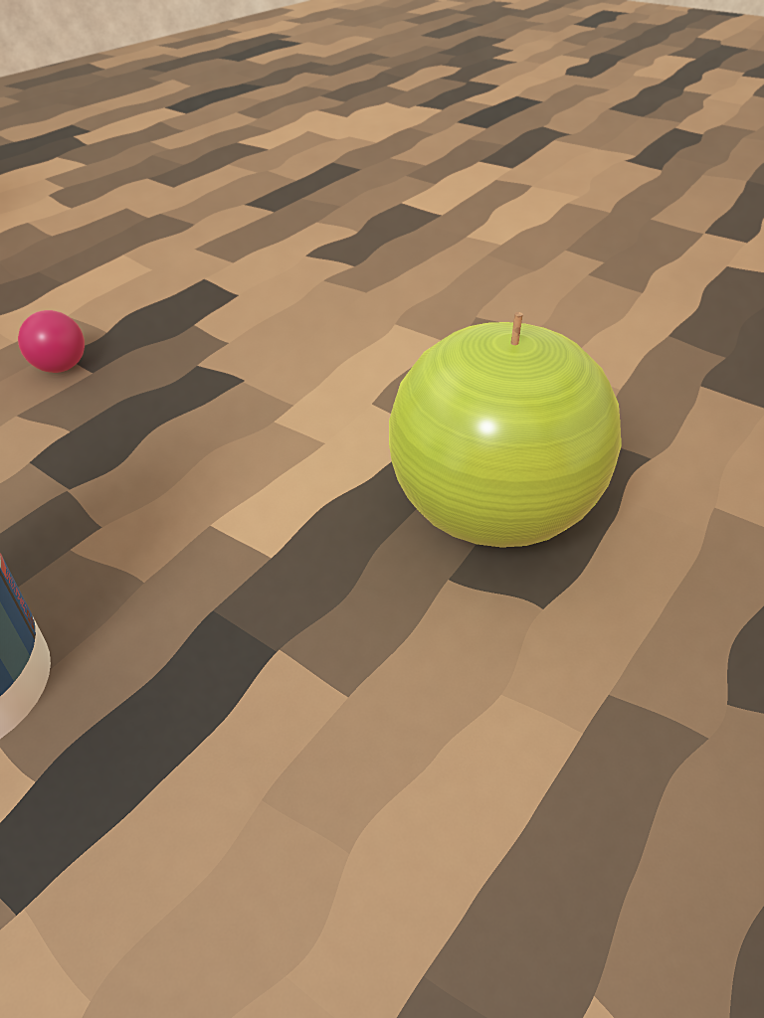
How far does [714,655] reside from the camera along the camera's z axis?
0.783ft

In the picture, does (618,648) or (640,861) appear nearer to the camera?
(640,861)

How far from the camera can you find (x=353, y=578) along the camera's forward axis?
26.3cm

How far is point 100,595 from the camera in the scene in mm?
257

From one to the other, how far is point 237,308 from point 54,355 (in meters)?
0.102

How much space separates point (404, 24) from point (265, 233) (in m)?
0.611

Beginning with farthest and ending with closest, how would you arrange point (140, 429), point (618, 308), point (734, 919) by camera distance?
1. point (618, 308)
2. point (140, 429)
3. point (734, 919)

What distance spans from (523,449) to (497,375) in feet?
0.080

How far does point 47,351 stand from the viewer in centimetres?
33.9

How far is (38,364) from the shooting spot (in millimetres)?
344

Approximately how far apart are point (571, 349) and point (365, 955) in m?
0.182

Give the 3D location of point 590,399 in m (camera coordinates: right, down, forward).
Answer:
(0.064, -0.034, 0.231)

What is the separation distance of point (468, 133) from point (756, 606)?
498 millimetres

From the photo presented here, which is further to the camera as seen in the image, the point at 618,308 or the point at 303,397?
the point at 618,308

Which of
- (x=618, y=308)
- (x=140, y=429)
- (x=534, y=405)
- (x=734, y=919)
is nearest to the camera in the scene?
(x=734, y=919)

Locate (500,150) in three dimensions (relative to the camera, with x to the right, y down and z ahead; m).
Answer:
(0.092, -0.279, 0.582)

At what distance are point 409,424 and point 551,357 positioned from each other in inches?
1.93

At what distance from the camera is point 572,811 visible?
0.663 feet

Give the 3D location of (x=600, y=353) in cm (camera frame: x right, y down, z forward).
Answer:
(10.8, -7.7, 36.9)

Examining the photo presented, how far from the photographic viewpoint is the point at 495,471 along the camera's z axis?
226mm

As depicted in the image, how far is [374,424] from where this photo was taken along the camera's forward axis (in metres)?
0.328

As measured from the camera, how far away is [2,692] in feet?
0.694

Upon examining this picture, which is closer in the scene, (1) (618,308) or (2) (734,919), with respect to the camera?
(2) (734,919)
